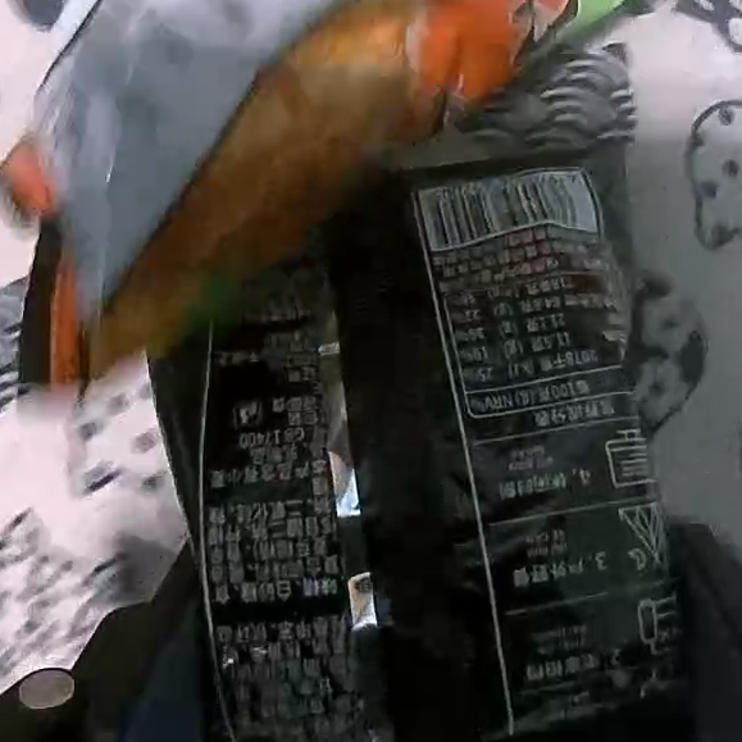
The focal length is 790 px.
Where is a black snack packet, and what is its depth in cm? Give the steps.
Pixel: (409, 456)
Opposite edges: (186, 512), (649, 459)
Size in pixels = sqrt((649 - 186)**2 + (512 - 459)**2) = 466 px
Real size ~ 6.1 cm
Depth = focal length * real size / size in pixels = 790 * 6.1 / 466 = 10.3 cm
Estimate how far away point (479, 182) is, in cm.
12.1
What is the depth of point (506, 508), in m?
0.096
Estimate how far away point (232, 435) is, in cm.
10.3
